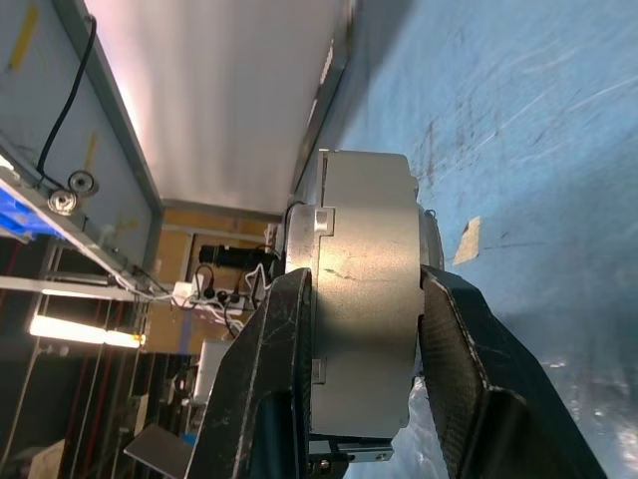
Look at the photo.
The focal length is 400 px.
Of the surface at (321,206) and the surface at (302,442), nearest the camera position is the surface at (302,442).
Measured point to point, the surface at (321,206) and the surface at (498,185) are 15.0 cm apart.
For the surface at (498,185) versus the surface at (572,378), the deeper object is the surface at (498,185).
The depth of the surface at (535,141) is 18.9 cm.
